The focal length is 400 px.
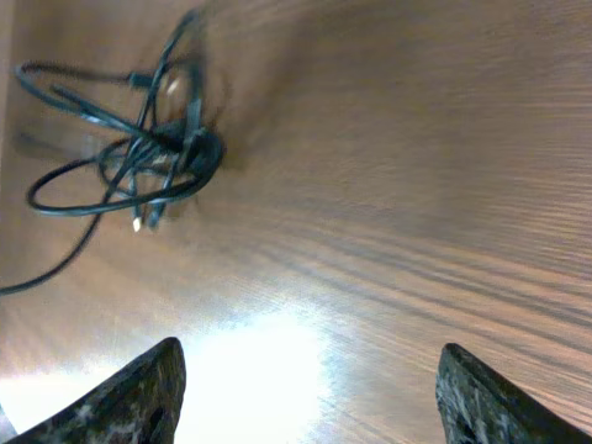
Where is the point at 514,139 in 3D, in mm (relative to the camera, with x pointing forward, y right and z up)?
(170, 96, 36)

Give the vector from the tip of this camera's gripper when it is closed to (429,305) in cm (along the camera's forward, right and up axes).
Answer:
(9.9, 6.2, -0.7)

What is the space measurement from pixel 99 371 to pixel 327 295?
1.134ft

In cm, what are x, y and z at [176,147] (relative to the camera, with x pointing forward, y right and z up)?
(33.7, -9.9, 6.2)

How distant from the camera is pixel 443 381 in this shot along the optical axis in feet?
0.295

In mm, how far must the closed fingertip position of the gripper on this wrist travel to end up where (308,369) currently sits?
162

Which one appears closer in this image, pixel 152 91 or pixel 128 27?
pixel 152 91

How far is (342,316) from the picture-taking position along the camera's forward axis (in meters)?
0.230

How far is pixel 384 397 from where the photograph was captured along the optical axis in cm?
21.0

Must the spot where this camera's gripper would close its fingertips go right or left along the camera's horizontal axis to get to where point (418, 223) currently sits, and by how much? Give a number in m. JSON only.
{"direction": "right", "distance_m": 0.058}

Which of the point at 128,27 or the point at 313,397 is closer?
the point at 313,397

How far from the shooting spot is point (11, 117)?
0.754 m

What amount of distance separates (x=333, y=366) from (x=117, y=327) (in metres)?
0.287

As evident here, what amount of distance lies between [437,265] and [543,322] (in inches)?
1.99

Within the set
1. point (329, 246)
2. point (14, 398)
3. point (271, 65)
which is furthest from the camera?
point (14, 398)

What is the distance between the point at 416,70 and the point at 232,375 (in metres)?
0.238

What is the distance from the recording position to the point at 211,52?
1.079ft

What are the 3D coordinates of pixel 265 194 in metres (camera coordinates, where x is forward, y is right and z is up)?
(0.278, -0.020, 0.019)

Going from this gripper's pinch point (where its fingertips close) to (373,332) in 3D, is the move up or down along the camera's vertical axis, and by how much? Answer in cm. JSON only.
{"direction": "down", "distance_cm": 2.6}

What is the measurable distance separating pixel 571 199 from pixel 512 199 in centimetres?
2.2

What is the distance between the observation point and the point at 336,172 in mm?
237

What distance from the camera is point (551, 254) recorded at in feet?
0.521

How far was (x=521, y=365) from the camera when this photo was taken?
0.543 ft

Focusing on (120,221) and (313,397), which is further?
(120,221)

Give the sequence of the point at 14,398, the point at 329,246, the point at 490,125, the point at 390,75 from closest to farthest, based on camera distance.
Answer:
the point at 490,125, the point at 390,75, the point at 329,246, the point at 14,398

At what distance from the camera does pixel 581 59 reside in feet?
0.504

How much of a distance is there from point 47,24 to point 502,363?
0.758 m
